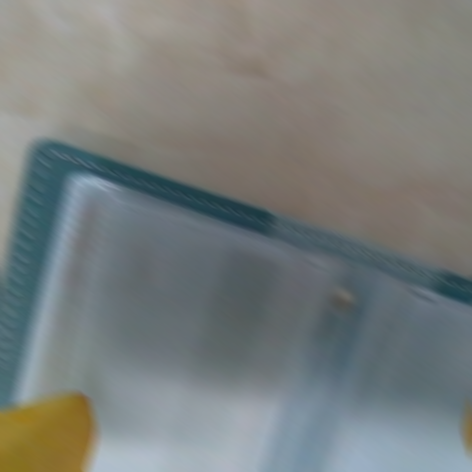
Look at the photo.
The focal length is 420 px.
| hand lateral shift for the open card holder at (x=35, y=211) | left: 6.0 centimetres |
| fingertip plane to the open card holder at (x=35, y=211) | 2.8 centimetres |
